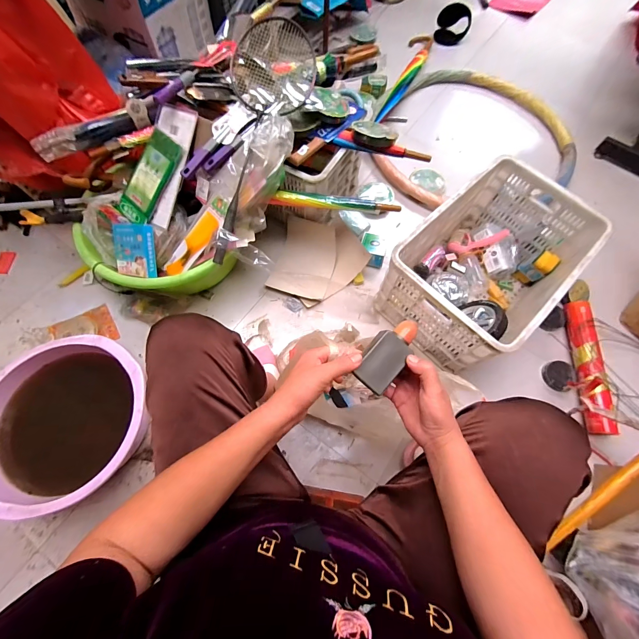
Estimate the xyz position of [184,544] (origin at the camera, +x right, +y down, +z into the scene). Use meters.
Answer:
(-0.138, 0.230, 0.311)

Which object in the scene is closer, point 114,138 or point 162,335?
point 162,335

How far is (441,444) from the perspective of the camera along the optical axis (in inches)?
14.61

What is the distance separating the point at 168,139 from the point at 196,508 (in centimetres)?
84.0

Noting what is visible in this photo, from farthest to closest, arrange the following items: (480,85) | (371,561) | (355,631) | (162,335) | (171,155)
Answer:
(480,85)
(171,155)
(162,335)
(371,561)
(355,631)

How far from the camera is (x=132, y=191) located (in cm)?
81.2

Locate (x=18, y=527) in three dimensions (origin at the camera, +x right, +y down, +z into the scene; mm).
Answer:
(-719, 498, 729)

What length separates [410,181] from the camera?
3.703 ft

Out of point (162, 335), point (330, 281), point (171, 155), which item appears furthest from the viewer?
point (330, 281)

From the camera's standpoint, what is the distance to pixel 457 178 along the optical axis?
3.795 feet

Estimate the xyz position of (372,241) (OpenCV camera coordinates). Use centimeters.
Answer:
(17.7, -26.0, 101.9)

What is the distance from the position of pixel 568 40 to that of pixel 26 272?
2.626m

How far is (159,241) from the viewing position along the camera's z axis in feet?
2.673

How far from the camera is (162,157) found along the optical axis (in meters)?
0.781

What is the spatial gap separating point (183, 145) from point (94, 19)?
29.31 inches

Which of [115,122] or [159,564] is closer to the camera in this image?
[159,564]

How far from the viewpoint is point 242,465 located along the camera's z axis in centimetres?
34.2

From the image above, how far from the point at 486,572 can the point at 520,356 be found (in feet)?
2.563

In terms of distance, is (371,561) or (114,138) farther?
(114,138)

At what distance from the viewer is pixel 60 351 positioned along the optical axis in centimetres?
75.8

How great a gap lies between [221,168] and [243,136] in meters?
0.096

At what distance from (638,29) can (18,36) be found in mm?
2380

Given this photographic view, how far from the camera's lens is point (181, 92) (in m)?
0.767
